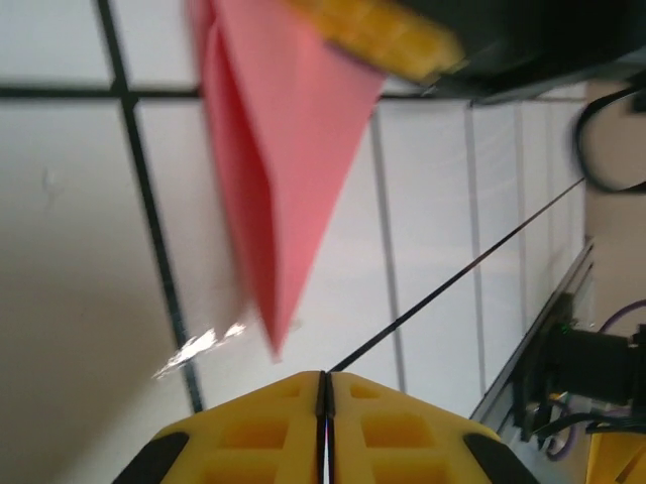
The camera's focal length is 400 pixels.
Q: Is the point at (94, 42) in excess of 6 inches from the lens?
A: No.
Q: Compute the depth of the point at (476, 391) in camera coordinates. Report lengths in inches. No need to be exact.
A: 10 inches.
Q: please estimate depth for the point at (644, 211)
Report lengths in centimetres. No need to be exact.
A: 57 centimetres.
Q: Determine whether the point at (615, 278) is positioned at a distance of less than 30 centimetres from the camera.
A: No.
